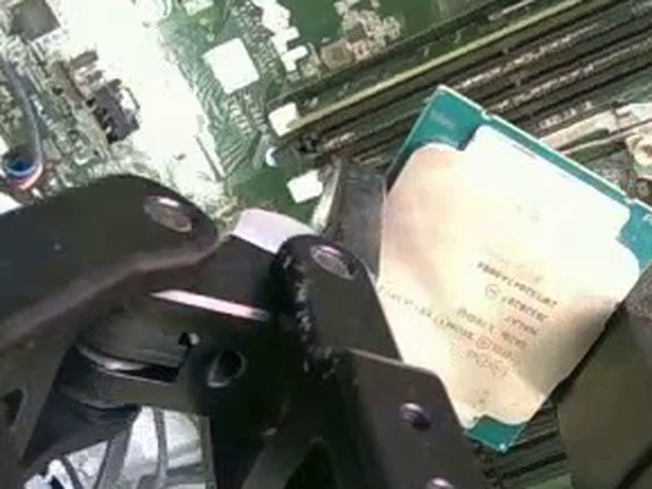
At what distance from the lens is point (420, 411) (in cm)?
8.6

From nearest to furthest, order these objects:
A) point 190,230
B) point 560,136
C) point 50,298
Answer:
point 50,298 → point 190,230 → point 560,136

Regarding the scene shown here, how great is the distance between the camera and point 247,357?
106 mm

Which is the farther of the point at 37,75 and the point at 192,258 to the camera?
the point at 37,75

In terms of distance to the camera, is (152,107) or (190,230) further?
(152,107)

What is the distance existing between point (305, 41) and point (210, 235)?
172mm

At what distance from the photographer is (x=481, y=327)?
0.14 m

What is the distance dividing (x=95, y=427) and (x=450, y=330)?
6.5 centimetres

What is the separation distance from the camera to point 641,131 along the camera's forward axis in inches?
10.50

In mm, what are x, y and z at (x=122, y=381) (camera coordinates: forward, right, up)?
(103, -23, -16)

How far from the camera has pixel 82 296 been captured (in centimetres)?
8.9

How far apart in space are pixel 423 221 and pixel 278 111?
0.413 ft

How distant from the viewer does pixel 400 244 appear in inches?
5.57

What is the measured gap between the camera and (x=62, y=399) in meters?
0.10

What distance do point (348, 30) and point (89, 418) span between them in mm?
188

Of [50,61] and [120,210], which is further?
[50,61]

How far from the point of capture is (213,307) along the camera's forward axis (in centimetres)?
10.4

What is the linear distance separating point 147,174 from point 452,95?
0.17 meters

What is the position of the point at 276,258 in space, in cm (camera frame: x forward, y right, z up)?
(11.5, -0.6, -0.2)

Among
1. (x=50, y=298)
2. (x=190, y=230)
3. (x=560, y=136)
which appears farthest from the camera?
(x=560, y=136)

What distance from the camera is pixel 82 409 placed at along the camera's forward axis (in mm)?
101

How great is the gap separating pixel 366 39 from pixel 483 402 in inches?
5.76

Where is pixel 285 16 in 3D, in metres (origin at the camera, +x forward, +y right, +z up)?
(0.268, -0.011, 0.065)
